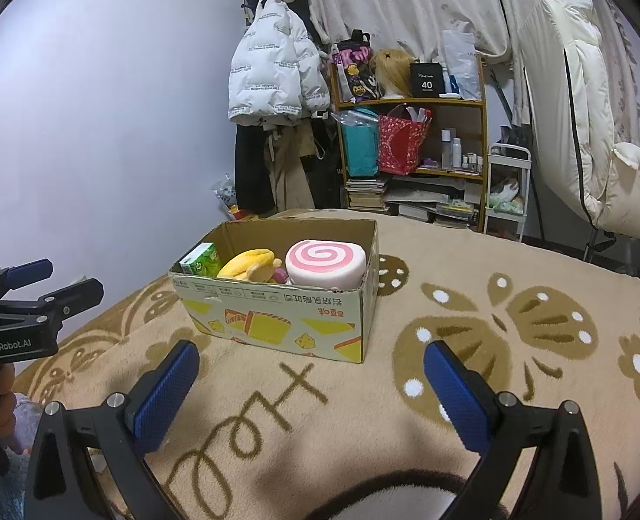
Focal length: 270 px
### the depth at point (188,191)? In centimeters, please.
123.6 cm.

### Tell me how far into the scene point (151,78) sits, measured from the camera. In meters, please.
0.892 m.

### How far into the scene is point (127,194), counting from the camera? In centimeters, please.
98.5 cm.

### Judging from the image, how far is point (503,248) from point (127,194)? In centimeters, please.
141.1 cm.

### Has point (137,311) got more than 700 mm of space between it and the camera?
No.

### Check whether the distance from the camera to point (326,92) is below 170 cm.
Yes.

